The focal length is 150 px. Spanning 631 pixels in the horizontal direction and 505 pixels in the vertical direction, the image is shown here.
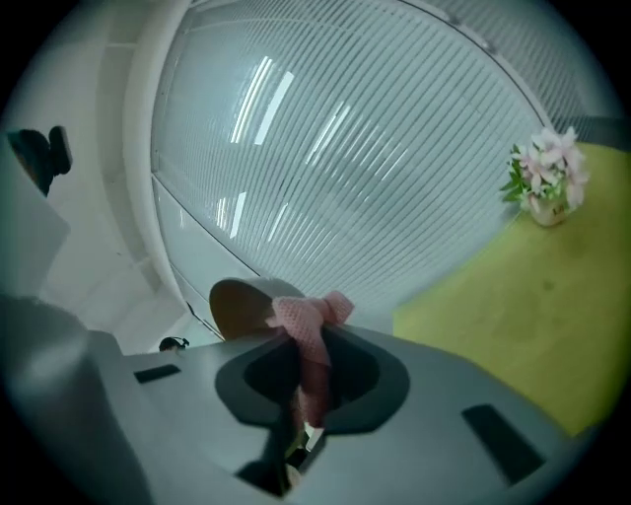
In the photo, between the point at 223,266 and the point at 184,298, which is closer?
the point at 223,266

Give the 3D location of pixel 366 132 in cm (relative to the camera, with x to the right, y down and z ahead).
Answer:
(11.4, -26.8, 27.8)

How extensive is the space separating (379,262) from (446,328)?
0.255 m

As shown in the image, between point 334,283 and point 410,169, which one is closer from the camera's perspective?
point 410,169

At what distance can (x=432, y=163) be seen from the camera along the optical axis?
259 mm

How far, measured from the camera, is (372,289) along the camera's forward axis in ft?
1.610

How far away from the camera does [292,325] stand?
0.089 metres

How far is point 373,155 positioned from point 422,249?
27.9 centimetres

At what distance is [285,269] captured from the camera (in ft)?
1.926

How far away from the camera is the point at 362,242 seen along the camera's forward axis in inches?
16.48

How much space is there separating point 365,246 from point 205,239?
793 millimetres

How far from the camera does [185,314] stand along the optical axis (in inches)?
85.41

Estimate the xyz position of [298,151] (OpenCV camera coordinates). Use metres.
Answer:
(-0.048, -0.261, 0.350)

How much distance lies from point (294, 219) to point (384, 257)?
0.298 m

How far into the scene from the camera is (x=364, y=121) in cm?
26.7

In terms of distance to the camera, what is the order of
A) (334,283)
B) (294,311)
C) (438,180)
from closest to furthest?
(294,311), (438,180), (334,283)

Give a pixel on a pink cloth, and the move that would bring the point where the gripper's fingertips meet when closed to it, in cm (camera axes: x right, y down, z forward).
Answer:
(311, 321), offset (0.4, -0.6, -1.4)

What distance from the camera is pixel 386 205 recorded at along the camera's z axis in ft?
1.135
